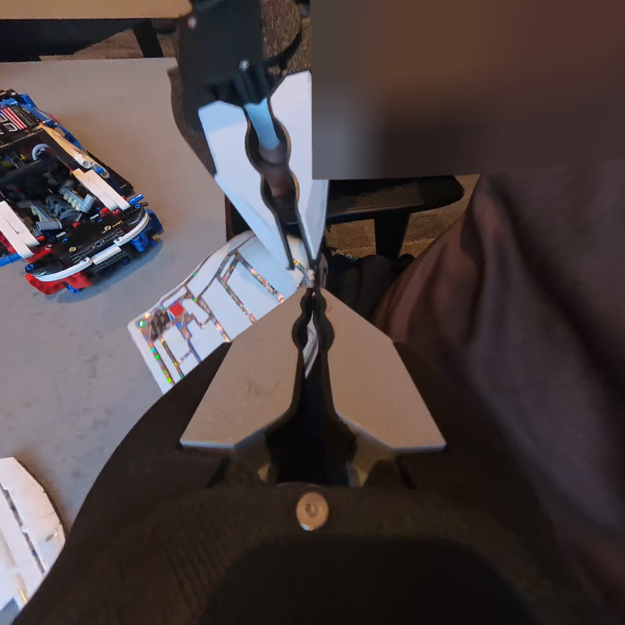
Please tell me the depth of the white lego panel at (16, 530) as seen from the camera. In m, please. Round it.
Approximately 0.17m
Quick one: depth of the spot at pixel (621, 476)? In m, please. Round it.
Approximately 0.13m
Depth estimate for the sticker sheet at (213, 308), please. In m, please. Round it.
Approximately 0.22m
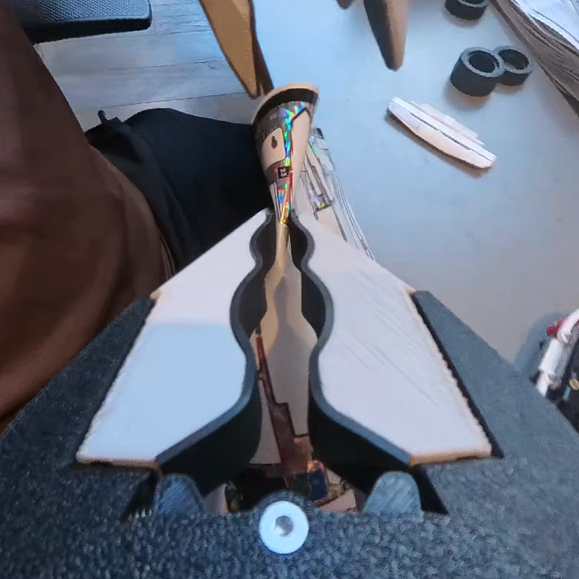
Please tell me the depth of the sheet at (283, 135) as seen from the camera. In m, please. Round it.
Approximately 0.14m
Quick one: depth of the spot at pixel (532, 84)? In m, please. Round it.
Approximately 0.40m
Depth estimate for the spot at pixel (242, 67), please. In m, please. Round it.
Approximately 0.14m
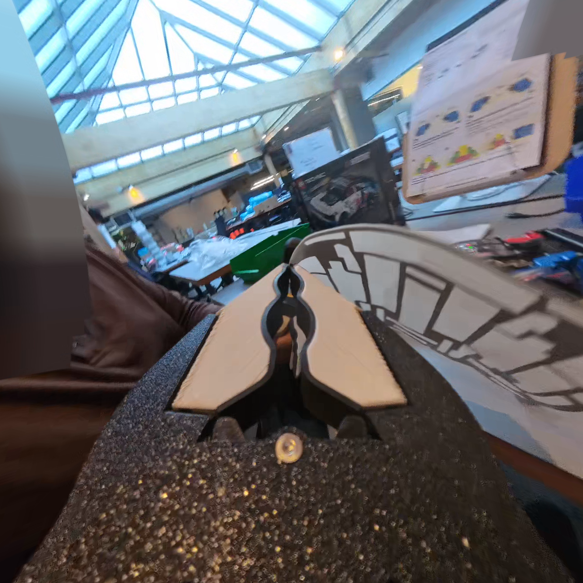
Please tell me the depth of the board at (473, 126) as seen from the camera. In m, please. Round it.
Approximately 0.60m
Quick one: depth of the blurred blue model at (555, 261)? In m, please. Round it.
Approximately 0.28m
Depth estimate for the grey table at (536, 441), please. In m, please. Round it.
Approximately 0.19m
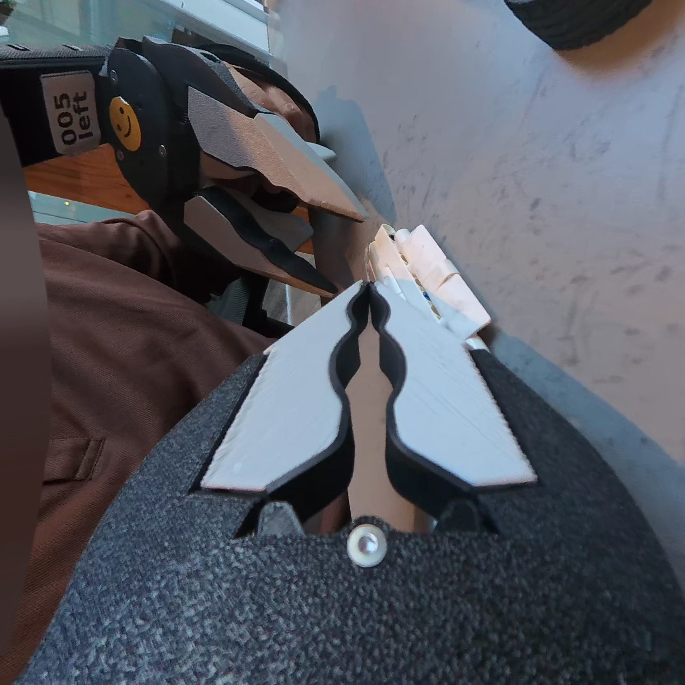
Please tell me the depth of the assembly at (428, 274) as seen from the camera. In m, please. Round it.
Approximately 0.13m
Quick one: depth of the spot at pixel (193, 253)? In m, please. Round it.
Approximately 0.43m
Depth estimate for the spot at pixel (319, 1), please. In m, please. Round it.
Approximately 0.29m
